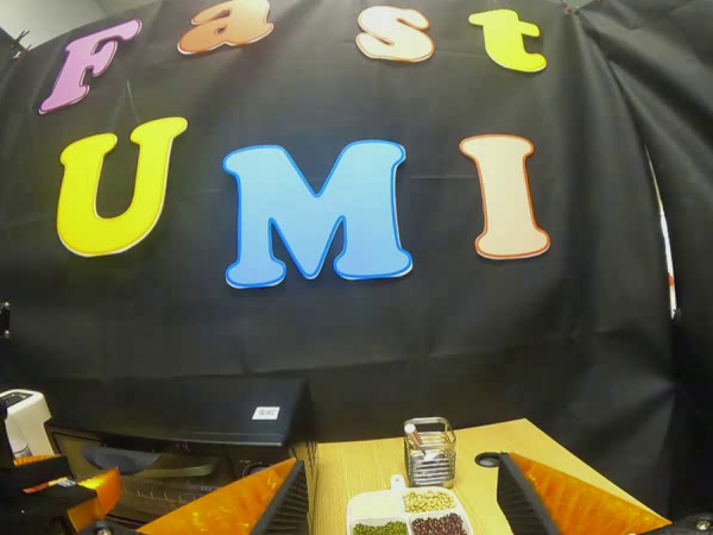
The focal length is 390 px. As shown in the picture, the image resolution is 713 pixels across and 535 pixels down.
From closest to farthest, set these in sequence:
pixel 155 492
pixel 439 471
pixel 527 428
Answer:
pixel 155 492 → pixel 439 471 → pixel 527 428

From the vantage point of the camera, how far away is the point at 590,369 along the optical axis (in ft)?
2.175

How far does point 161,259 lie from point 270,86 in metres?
0.442

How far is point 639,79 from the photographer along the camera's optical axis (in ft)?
2.123

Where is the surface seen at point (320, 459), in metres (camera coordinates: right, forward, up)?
(-0.071, 0.586, -0.377)

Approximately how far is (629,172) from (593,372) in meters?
0.520

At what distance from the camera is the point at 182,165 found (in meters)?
0.664

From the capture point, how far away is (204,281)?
25.64 inches

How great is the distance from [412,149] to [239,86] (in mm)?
394

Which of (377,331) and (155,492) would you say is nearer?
(155,492)

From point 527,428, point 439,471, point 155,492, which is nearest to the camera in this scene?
point 155,492

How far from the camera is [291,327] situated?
2.140ft

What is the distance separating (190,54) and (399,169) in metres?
0.595

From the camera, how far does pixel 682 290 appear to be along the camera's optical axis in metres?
0.596

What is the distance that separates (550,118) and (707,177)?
390 mm

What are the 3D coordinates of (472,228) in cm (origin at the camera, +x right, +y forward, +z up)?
(21.3, 68.0, 8.4)

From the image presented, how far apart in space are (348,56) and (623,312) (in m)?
0.849

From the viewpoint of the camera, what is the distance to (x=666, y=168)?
2.037ft

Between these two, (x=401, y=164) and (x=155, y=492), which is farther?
(x=401, y=164)

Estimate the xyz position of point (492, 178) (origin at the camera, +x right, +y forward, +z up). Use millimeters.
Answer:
(258, 688, 200)

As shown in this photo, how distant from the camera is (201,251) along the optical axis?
654mm

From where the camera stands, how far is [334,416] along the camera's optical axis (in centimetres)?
64.5

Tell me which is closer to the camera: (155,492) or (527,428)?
(155,492)
